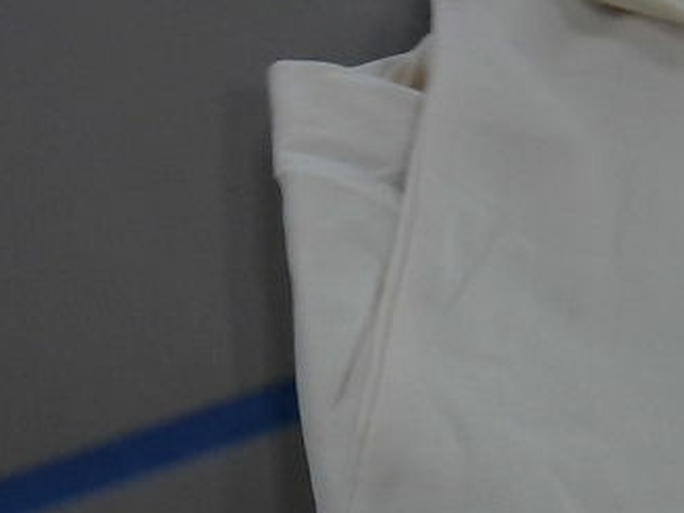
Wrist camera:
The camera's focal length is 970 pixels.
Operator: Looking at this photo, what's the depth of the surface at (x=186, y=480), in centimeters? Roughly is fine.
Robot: 21
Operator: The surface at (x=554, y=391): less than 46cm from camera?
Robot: Yes.
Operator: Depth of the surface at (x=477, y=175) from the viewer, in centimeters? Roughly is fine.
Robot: 24
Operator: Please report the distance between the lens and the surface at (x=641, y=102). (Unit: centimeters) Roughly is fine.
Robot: 25
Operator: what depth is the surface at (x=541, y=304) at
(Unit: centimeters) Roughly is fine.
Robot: 23
